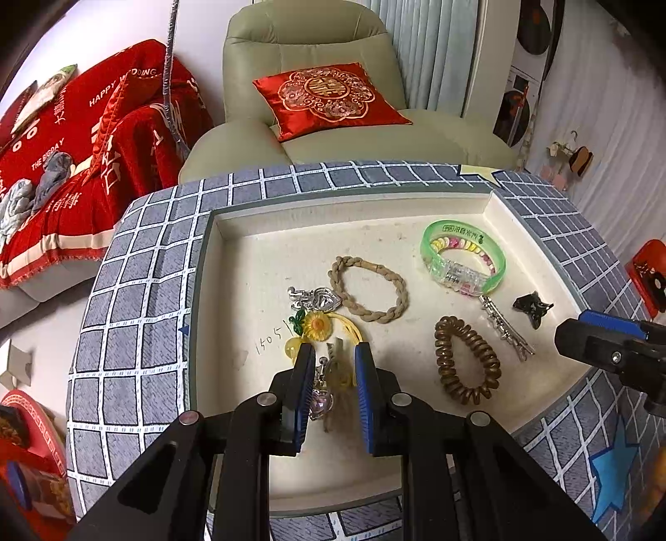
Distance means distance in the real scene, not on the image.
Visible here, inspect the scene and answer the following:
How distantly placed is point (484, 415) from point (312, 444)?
94 millimetres

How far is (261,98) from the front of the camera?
28.29 inches

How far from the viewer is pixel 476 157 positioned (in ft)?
1.93

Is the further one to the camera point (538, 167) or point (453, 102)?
point (538, 167)

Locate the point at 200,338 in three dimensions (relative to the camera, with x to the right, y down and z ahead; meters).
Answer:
(-0.078, 0.031, 0.131)

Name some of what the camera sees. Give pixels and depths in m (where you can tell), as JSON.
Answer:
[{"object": "red pillow", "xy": [329, 98], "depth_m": 0.629}, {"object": "small pendant", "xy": [321, 402], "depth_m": 0.131}, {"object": "red blanket-covered sofa", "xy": [97, 132]}, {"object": "cream tray", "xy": [267, 233], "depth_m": 0.218}]

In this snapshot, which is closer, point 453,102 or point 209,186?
point 209,186

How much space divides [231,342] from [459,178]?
35.3cm

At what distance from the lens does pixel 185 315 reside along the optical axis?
16.7cm

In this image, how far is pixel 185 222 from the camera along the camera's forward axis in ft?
0.78

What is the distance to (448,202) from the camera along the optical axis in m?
0.24

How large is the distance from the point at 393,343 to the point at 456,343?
0.147ft

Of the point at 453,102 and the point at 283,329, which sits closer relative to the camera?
the point at 283,329

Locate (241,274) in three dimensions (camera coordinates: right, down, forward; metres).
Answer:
(-0.073, -0.008, 0.190)

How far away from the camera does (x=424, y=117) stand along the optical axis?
29.41 inches

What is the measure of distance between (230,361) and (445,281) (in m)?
0.16

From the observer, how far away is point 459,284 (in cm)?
17.6

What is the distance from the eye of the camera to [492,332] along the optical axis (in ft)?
0.54
